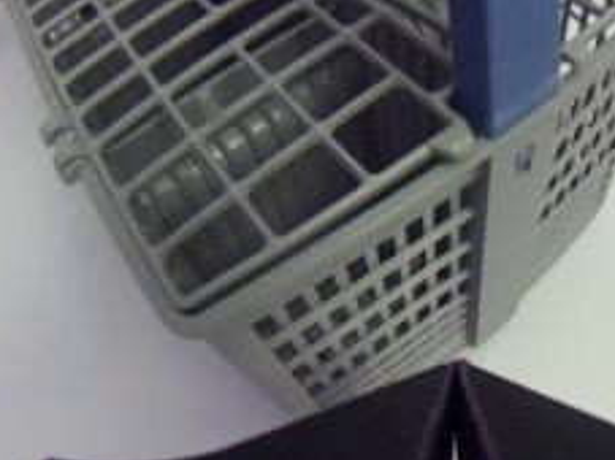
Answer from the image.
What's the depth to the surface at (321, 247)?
Approximately 9.7 centimeters
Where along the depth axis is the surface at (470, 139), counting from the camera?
Approximately 10.2 centimeters
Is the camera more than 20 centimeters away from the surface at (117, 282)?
Yes
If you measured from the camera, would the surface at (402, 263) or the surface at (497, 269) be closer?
The surface at (402, 263)
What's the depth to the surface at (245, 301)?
Approximately 9.7 centimeters
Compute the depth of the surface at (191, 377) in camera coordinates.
Approximately 22.7 centimeters
